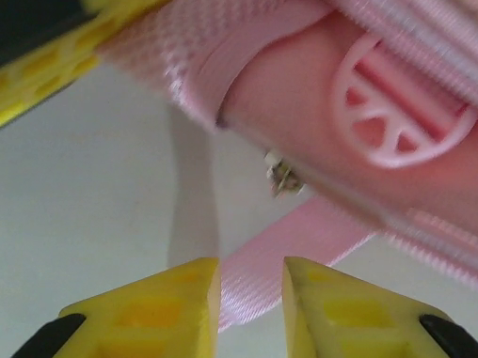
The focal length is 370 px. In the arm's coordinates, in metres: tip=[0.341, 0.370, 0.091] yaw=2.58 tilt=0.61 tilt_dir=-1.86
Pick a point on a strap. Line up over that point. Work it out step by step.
Strap: pixel (325, 235)
Where the gripper would land: (279, 242)
Gap right in the picture ≈ 0.019 m
Gap up in the picture ≈ 0.003 m
Picture right, in the arm's axes = (cos(yaw), sin(yaw)) = (cos(2.58), sin(2.58)) = (-0.846, 0.533)
Picture up, in the arm's axes = (-sin(yaw), cos(yaw)) = (-0.533, -0.846)
Move = gap right × picture right + gap up × picture up = 0.019 × (-0.846, 0.533) + 0.003 × (-0.533, -0.846) = (-0.018, 0.008) m
Target = tip + move = (0.341, 0.370) + (-0.018, 0.008) = (0.323, 0.378) m
Distance to move = √((-0.018)² + 0.008²) = 0.01970 m
Lined up before moving (within 0.02 m)? 0.01970 < 0.02, so yes
